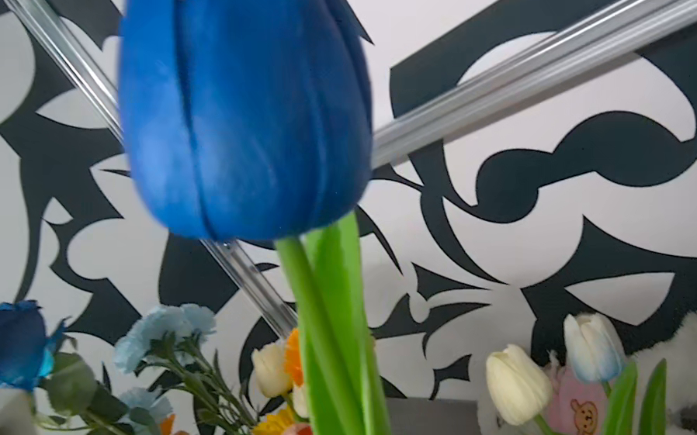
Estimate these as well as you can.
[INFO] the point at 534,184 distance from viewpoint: 52.0 centimeters
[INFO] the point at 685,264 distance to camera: 45.9 centimeters
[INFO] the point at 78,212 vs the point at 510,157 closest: the point at 510,157
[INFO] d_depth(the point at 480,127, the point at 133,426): 11.5 centimeters
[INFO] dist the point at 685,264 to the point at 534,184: 16.1 centimeters
